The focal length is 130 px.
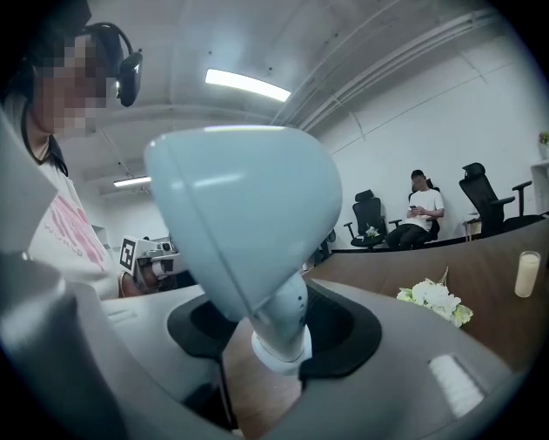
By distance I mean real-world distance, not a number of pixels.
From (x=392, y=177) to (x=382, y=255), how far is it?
1947 mm

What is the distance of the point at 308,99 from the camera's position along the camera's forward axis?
194.2cm

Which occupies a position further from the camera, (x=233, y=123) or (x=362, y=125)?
(x=233, y=123)

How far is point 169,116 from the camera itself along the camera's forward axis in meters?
1.609

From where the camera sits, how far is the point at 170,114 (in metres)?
1.612

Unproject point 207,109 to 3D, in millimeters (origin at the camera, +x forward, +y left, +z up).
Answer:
(1973, 1358, 2200)

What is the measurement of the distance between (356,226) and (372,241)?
30.99 inches

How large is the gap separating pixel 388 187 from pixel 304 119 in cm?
231.5

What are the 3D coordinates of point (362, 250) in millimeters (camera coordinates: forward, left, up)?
(2417, -1802, -649)

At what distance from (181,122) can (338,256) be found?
11.229 feet

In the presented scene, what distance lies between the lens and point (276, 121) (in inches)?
105.10

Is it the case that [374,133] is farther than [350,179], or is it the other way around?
[350,179]

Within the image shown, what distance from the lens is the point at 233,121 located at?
235.2 centimetres

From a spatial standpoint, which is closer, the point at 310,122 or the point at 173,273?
the point at 173,273

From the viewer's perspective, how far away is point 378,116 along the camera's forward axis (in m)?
1.530

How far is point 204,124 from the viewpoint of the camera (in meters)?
2.246

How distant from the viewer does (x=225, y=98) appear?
186.7 cm

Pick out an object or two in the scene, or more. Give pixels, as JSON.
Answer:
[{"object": "fan", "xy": [244, 214]}]
